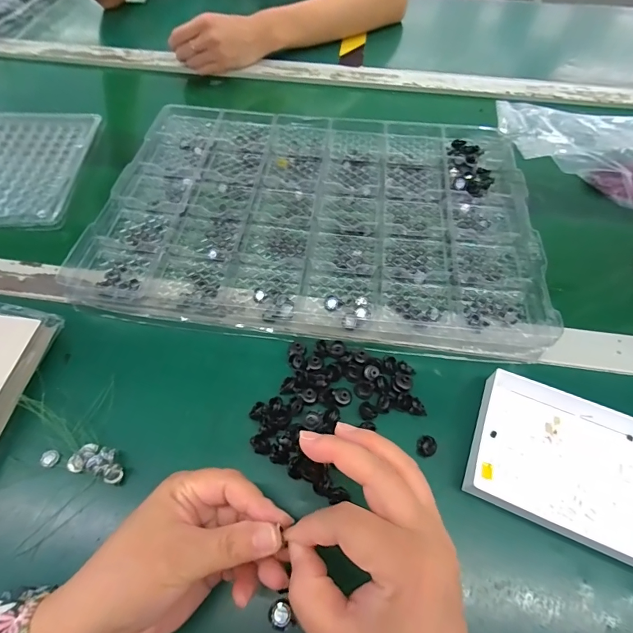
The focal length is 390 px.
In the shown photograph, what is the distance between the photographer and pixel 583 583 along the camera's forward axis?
10.45 inches

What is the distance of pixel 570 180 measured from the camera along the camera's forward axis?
507 mm

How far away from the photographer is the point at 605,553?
275 millimetres

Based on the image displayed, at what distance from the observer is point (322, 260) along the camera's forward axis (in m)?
0.390

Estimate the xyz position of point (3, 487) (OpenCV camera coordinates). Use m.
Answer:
(-0.239, 0.131, 0.296)

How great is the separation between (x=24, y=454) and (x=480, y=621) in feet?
1.157

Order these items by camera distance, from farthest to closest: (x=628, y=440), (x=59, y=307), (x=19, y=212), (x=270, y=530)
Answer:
(x=19, y=212)
(x=59, y=307)
(x=628, y=440)
(x=270, y=530)

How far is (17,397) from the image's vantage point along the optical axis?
12.63 inches

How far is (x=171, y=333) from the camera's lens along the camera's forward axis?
0.361 meters

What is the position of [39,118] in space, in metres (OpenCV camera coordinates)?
(-0.395, -0.282, 0.552)

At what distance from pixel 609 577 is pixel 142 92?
1060 millimetres

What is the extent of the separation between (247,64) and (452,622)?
71.5cm

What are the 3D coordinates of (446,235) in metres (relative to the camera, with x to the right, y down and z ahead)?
(0.138, -0.086, 0.410)

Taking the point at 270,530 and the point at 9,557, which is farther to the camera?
the point at 9,557

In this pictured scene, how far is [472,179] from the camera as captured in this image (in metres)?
0.444

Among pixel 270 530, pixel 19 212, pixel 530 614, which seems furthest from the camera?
pixel 19 212

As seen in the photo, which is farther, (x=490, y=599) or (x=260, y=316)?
(x=260, y=316)

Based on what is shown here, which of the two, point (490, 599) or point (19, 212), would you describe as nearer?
point (490, 599)

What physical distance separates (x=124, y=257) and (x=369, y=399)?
273mm

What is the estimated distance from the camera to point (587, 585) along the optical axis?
0.264 m

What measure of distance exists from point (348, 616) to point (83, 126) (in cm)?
64.3

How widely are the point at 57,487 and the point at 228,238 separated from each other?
0.264 m

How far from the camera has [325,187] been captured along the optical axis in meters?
0.452
